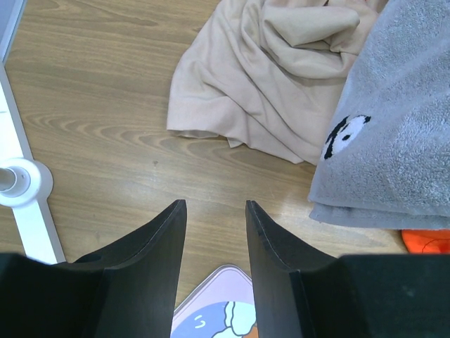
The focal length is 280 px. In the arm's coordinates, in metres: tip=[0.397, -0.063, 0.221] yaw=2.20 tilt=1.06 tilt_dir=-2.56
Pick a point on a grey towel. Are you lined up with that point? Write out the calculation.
Grey towel: pixel (382, 176)
Going straight down, the gripper lands at: (206, 216)
Offset right in the picture: about 0.090 m
Offset up in the picture: about 0.016 m
Picture right, in the arm's axes = (cos(yaw), sin(yaw)) = (cos(2.20), sin(2.20)) = (-0.589, 0.808)
Picture up, in the arm's axes = (-sin(yaw), cos(yaw)) = (-0.808, -0.589)
Move = offset right * picture right + offset up * picture up = 0.090 * (-0.589, 0.808) + 0.016 * (-0.808, -0.589) = (-0.066, 0.063) m
Goal = tip + move = (0.397, -0.063) + (-0.066, 0.063) = (0.331, 0.000) m
Length of the move = sqrt((-0.066)^2 + 0.063^2) = 0.091 m
Lined up (within 0.02 m)? 0.091 >= 0.02, so no
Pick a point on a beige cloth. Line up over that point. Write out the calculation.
Beige cloth: pixel (258, 81)
Going straight down, the gripper lands at: (206, 216)
Offset right in the picture: about 0.062 m
Offset up in the picture: about 0.167 m
Picture right, in the arm's axes = (cos(yaw), sin(yaw)) = (cos(2.20), sin(2.20)) = (-0.589, 0.808)
Picture up, in the arm's axes = (-sin(yaw), cos(yaw)) = (-0.808, -0.589)
Move = offset right * picture right + offset up * picture up = 0.062 * (-0.589, 0.808) + 0.167 * (-0.808, -0.589) = (-0.171, -0.048) m
Goal = tip + move = (0.397, -0.063) + (-0.171, -0.048) = (0.226, -0.111) m
Length of the move = sqrt((-0.171)^2 + (-0.048)^2) = 0.178 m
Lined up before the move (within 0.02 m)? 0.178 >= 0.02, so no
